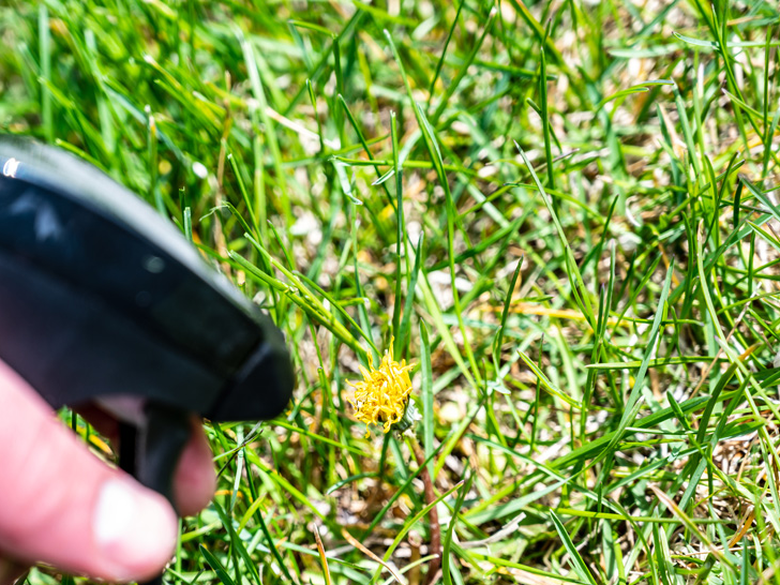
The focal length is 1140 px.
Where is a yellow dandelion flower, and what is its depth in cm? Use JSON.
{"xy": [381, 392], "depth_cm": 30.1}
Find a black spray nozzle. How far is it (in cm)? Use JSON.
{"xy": [72, 285], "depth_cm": 23.8}
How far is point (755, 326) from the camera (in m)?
0.346
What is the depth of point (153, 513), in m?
0.249
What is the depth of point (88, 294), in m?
0.238
